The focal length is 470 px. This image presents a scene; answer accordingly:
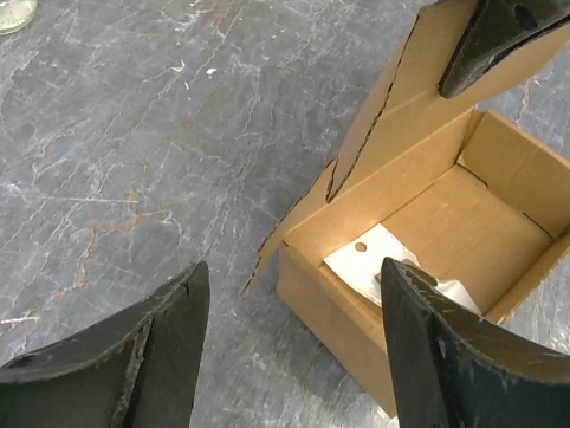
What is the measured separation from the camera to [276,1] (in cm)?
40.2

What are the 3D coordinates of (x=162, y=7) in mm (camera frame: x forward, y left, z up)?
(385, 101, 171)

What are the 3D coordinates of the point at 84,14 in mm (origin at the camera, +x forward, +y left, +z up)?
(372, 160, 159)

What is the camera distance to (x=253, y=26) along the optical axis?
0.386m

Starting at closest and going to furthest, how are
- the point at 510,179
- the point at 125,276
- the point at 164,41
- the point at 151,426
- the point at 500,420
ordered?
the point at 500,420 → the point at 151,426 → the point at 125,276 → the point at 510,179 → the point at 164,41

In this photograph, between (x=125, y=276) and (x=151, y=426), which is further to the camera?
(x=125, y=276)

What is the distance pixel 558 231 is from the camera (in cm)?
30.4

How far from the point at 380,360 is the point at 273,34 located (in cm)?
28.3

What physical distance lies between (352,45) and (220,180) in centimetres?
17.1

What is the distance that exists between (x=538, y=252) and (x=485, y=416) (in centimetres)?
27.7

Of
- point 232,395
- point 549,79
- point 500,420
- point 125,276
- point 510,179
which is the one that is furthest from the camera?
point 549,79

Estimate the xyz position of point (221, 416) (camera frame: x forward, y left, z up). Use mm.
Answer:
(254, 34, -111)

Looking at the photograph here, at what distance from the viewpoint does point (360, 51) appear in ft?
1.267

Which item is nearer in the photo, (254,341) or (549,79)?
(254,341)

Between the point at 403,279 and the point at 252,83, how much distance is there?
0.273 m

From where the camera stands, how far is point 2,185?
11.86 inches

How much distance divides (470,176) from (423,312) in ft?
0.863

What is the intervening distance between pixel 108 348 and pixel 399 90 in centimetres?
10.9

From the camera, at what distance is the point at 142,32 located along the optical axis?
0.370m

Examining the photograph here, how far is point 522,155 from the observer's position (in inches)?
11.57

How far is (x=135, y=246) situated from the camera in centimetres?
29.2

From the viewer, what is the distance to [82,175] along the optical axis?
310 millimetres

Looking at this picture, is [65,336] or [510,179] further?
[510,179]
